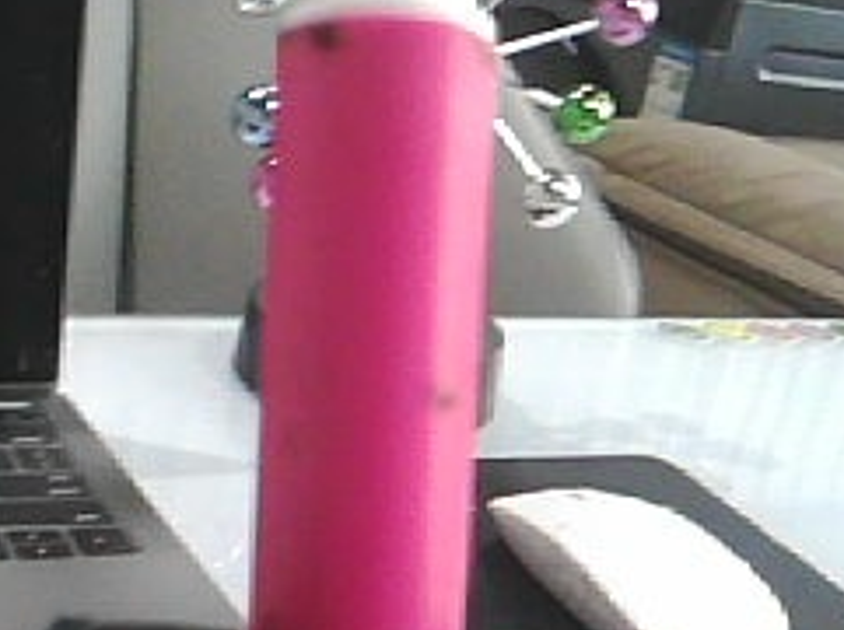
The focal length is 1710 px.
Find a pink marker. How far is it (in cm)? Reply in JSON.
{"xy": [372, 341], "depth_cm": 10.8}
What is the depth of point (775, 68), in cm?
189.6
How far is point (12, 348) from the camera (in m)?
0.584
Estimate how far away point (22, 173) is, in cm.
57.0
